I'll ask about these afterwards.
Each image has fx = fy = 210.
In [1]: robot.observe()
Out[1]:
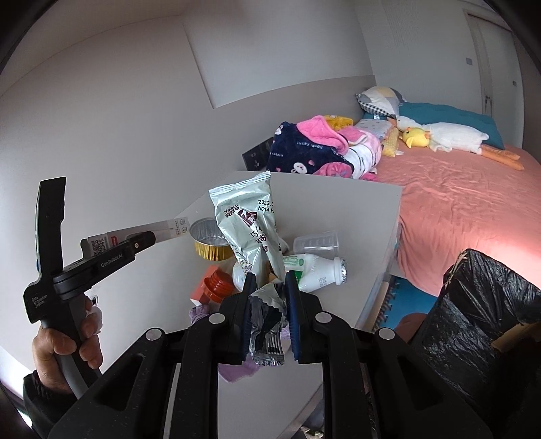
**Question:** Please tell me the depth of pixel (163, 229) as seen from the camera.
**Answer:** 25.3 cm

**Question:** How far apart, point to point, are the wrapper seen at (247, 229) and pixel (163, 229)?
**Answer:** 16.7 cm

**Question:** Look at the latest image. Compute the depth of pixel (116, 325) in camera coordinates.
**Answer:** 27.6 cm

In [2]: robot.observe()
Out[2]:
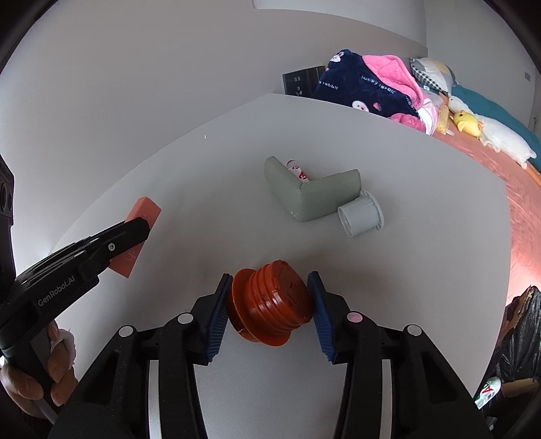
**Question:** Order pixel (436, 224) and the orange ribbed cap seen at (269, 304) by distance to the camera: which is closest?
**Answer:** The orange ribbed cap seen at (269, 304)

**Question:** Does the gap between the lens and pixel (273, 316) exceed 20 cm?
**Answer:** No

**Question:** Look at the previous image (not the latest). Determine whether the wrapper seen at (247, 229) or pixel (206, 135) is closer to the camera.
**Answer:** The wrapper seen at (247, 229)

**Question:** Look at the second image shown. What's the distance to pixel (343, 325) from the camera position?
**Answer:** 7.4 cm

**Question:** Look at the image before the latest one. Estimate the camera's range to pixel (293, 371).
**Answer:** 17.8 cm

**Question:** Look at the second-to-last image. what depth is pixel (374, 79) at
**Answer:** 188.5 cm

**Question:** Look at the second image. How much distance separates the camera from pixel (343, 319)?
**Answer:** 7.6 cm

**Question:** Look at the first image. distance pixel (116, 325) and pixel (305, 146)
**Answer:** 68.4 cm

